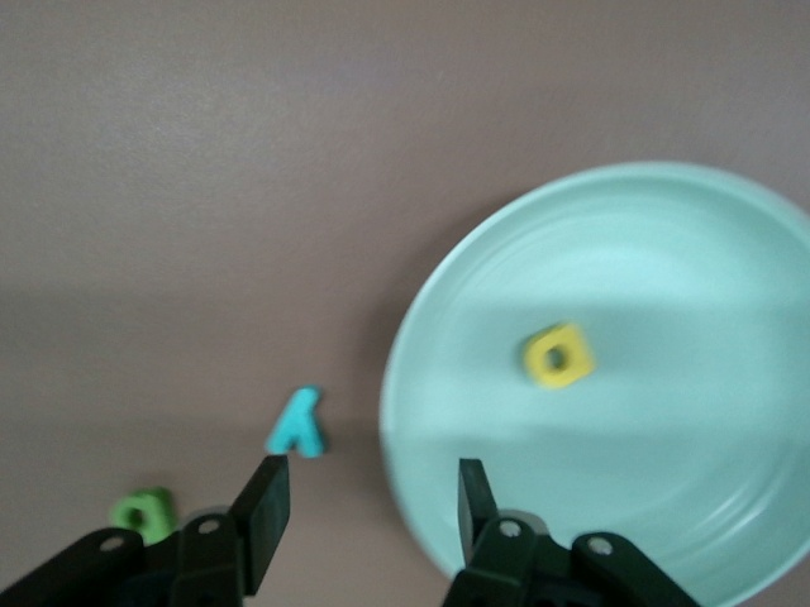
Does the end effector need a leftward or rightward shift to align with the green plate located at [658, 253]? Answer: Right
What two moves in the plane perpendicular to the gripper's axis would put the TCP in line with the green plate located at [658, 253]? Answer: Right: 11.7 cm / up: 7.6 cm
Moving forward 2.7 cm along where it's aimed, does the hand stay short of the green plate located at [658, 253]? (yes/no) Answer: Yes
